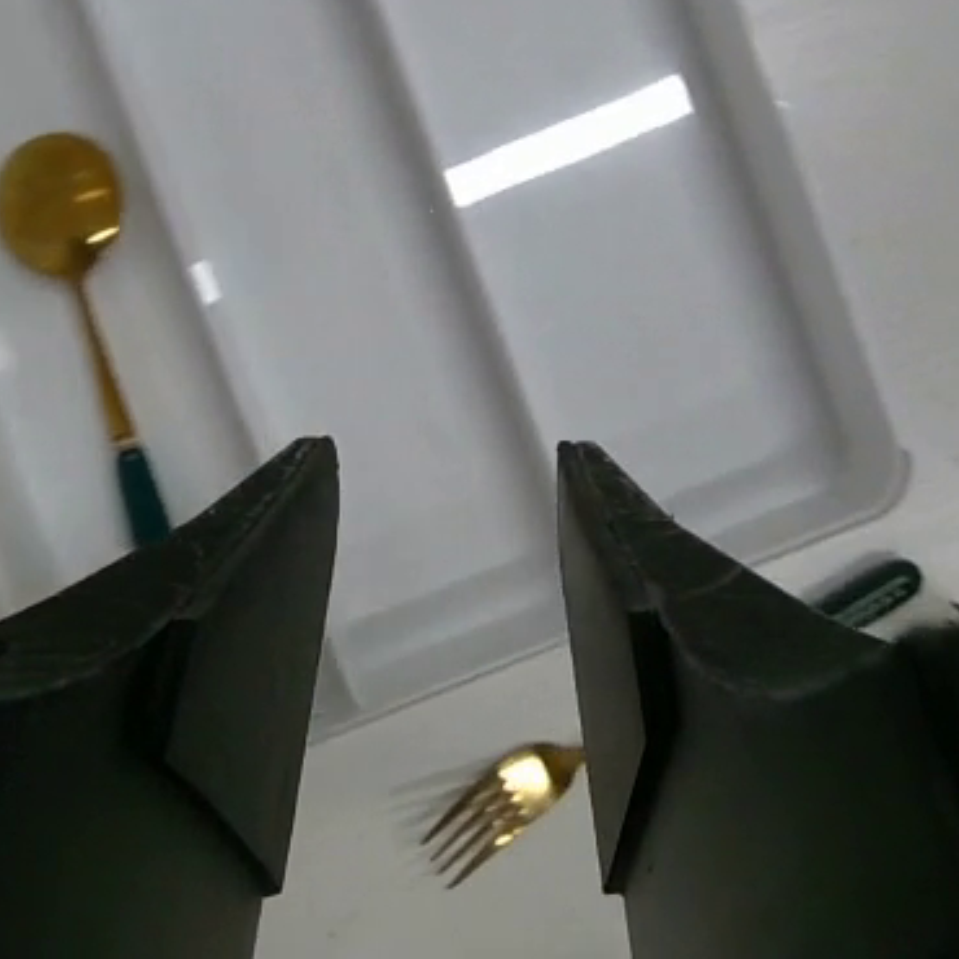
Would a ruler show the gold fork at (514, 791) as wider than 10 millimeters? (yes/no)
Yes.
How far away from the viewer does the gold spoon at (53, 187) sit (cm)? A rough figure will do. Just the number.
31
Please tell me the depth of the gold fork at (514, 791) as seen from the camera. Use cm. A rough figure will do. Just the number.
34
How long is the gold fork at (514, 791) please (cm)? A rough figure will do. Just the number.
6
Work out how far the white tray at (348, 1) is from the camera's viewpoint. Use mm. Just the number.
327
